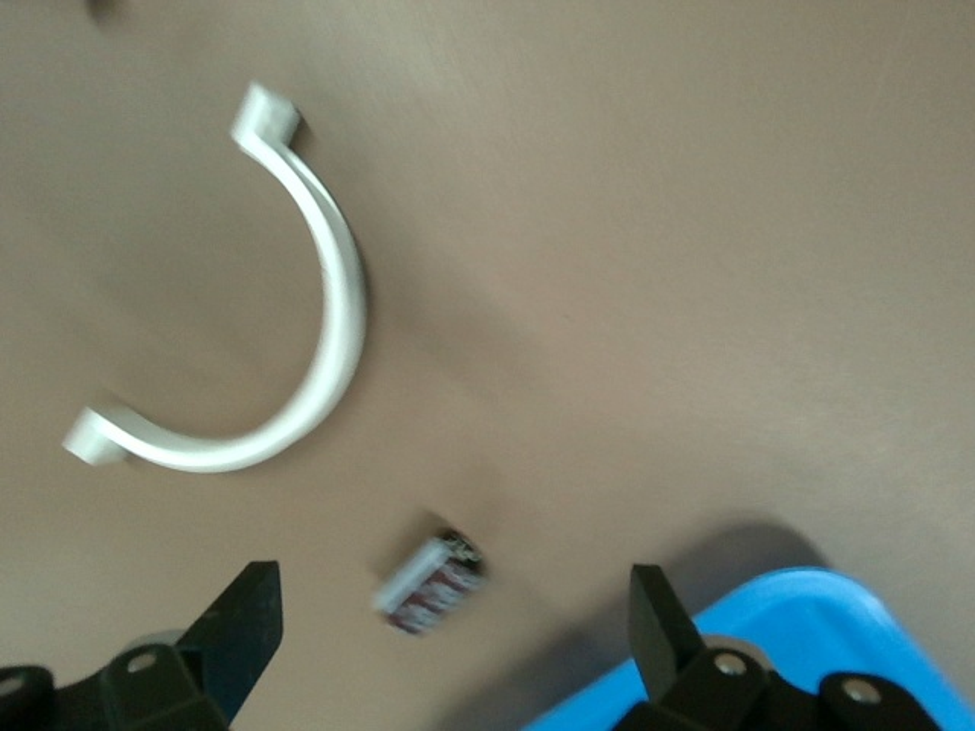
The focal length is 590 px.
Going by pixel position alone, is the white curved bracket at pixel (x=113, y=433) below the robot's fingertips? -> no
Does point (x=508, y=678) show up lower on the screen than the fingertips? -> yes
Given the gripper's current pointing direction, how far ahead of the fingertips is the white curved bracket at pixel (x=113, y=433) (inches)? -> 4.8 inches
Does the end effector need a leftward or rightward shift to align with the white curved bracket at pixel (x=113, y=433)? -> left
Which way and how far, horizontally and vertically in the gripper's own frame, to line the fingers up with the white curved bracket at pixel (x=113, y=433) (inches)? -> left by 6.8 inches and up by 0.9 inches
